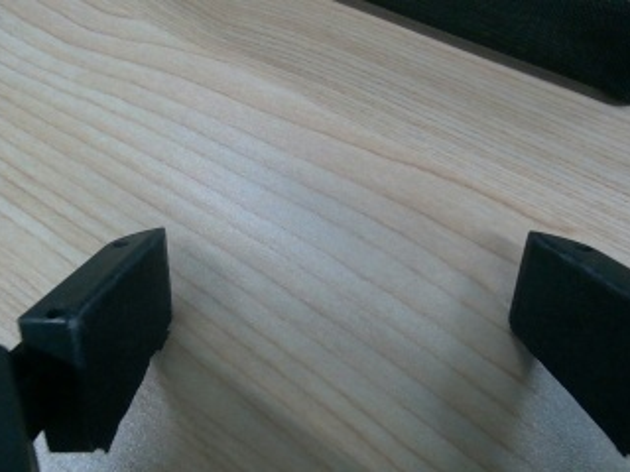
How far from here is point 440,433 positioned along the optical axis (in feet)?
0.296

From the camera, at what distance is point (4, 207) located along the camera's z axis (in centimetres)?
11.3

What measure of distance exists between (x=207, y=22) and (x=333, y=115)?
0.201ft

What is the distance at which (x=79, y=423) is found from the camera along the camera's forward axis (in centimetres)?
6.1

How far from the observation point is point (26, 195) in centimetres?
11.5

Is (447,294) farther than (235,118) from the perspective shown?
No

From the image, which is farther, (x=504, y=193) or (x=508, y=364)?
(x=504, y=193)

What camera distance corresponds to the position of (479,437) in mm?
90

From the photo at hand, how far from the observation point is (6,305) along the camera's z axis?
0.330ft

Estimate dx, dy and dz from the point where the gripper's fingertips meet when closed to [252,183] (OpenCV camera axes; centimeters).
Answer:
(-2.2, -2.1, 0.5)

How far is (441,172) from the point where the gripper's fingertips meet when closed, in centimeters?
4.0

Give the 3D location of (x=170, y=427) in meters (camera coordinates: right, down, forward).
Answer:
(-0.031, 0.041, 0.089)

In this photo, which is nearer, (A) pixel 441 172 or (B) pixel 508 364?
(B) pixel 508 364

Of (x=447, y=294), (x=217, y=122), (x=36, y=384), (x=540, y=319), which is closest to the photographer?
(x=36, y=384)

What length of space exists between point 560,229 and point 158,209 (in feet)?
0.349

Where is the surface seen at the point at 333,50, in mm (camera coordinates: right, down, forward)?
(6, -63, 144)

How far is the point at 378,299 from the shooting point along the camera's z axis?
0.104 m

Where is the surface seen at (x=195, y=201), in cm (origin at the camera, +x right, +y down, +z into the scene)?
(-3.2, -0.9, 11.5)

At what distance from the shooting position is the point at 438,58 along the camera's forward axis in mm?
143

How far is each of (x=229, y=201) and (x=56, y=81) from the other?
0.249ft

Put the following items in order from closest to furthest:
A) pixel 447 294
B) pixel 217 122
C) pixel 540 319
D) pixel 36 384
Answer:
pixel 36 384 < pixel 540 319 < pixel 447 294 < pixel 217 122

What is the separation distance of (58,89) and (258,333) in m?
0.104

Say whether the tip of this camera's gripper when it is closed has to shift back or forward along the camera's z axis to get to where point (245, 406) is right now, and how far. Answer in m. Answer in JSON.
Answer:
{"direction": "back", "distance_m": 0.021}

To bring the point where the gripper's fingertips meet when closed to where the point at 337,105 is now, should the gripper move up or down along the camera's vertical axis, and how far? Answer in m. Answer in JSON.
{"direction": "up", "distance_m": 0.047}

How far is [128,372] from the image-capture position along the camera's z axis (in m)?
0.072

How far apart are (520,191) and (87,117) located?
12.9 centimetres
